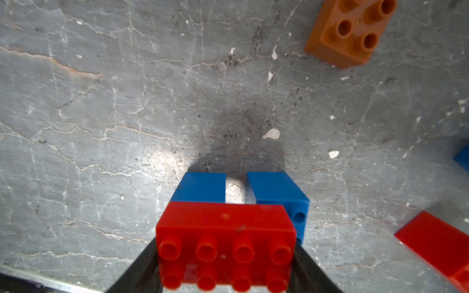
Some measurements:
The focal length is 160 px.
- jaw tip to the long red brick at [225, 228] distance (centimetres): 3.5
